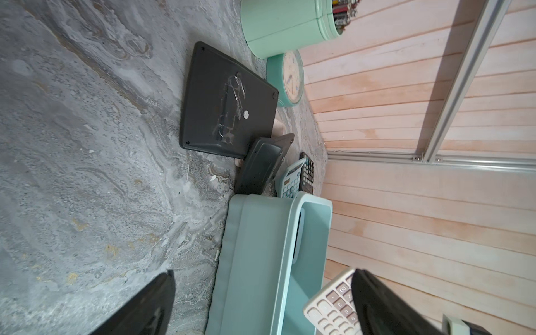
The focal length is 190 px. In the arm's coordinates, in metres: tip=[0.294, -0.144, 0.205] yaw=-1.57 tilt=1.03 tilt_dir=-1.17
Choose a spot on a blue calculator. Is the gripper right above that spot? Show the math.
Blue calculator: at (287, 185)
Going straight down, the gripper lands at: (111, 209)
Error right in the picture ≈ 0.364 m
Error up in the picture ≈ -0.035 m (measured in the arm's xy plane; from this camera angle, the point appears above the landing spot)
Picture right, in the arm's axes = (cos(yaw), sin(yaw)) = (cos(-1.57), sin(-1.57)) = (0.001, -1.000)
Picture up, in the arm's axes = (-sin(yaw), cos(yaw)) = (1.000, 0.001)
Move = error right · picture right + error up · picture up = 0.364 · (0.001, -1.000) + (-0.035) · (1.000, 0.001) = (-0.035, -0.364) m
New position = tip + move = (0.294, -0.144) + (-0.035, -0.364) = (0.259, -0.508) m
Length of the move = √((-0.035)² + (-0.364)²) = 0.366 m
Lined up (within 0.02 m)? 0.366 ≥ 0.02, so no
